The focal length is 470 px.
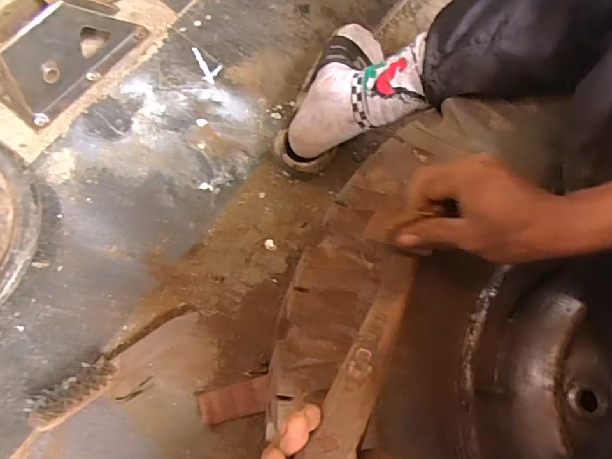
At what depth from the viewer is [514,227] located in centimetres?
35.9

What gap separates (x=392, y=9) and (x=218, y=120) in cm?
35.0

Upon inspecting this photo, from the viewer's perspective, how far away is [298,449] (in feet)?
0.780

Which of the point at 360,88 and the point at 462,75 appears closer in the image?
the point at 462,75

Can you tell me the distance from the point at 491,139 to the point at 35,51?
1.972 ft

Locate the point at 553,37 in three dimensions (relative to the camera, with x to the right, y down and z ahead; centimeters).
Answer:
(23.6, -18.3, 45.3)

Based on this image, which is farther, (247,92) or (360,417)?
(247,92)

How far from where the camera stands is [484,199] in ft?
1.210

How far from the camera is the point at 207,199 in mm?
680

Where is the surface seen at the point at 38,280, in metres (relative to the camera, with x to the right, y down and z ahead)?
(-0.358, 0.068, 0.633)

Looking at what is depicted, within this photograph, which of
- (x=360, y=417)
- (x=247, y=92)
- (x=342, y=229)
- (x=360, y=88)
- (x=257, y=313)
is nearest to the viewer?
(x=360, y=417)

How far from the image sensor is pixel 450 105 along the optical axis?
52.3 cm

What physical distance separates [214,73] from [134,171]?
0.199 metres

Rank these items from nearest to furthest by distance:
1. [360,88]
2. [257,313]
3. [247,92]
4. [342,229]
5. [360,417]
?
1. [360,417]
2. [342,229]
3. [360,88]
4. [257,313]
5. [247,92]

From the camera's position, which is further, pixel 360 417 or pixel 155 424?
pixel 155 424

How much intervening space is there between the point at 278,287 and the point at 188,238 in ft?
0.468

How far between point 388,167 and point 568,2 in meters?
0.219

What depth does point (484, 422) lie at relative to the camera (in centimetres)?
48.8

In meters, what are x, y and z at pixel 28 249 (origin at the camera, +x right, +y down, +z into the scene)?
(-0.361, 0.026, 0.616)

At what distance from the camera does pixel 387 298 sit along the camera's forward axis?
0.383m

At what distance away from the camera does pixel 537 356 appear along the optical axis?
1.554 ft

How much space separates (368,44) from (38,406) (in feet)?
2.120

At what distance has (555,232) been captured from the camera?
351mm
